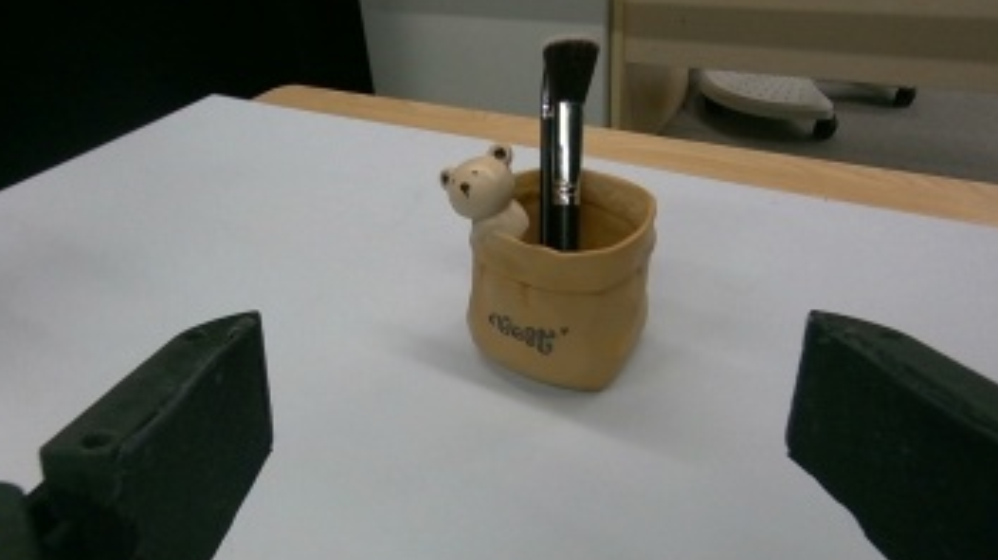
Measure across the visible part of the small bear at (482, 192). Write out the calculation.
Physical size ≈ 2.9 cm
Edge pixels: (474, 159), (492, 231)
Size in pixels = √((492 − 474)² + (231 − 159)²) = 74 px
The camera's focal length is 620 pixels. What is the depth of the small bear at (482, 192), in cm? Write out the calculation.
Distance from the camera = focal length × physical size / size in pixels = 620 × 2.9 / 74 = 24.3 cm
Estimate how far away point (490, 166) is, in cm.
24.2
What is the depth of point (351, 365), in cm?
31.1
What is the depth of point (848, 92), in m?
1.937
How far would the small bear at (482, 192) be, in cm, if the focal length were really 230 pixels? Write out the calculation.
Distance from the camera = focal length × physical size / size in pixels = 230 × 2.9 / 74 = 9.0 cm
